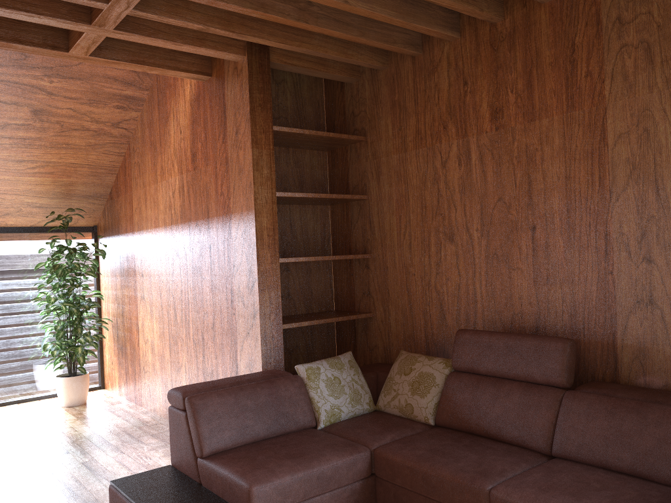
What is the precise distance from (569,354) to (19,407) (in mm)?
4586

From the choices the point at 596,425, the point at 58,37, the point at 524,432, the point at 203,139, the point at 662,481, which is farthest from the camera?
the point at 203,139

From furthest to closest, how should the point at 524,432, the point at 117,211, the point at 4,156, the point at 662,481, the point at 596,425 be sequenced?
the point at 117,211, the point at 4,156, the point at 524,432, the point at 596,425, the point at 662,481

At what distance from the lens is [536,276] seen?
2.80 metres

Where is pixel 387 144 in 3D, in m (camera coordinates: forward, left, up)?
(3.58, -0.26, 0.68)

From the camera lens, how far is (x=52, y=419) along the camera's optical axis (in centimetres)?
450

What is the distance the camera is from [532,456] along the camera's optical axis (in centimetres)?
234

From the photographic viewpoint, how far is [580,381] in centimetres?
265

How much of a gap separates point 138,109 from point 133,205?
78cm

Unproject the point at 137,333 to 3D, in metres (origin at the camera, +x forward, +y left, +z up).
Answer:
(4.77, 1.70, -0.65)

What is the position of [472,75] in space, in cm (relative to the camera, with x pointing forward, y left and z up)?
(306, -67, 94)

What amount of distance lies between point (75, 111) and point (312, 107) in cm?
179

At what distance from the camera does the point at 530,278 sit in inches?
111

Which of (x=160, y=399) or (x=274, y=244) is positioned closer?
(x=274, y=244)

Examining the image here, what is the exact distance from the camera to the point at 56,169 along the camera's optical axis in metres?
4.72

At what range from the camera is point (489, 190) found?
3002mm

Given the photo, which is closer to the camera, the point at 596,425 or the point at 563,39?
the point at 596,425

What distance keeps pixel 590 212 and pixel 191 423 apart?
2014mm

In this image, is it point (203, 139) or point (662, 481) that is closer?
point (662, 481)

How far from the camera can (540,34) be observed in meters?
2.74

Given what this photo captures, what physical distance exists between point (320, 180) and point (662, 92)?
223 cm

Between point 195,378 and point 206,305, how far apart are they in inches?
21.5

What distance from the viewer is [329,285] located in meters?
4.04
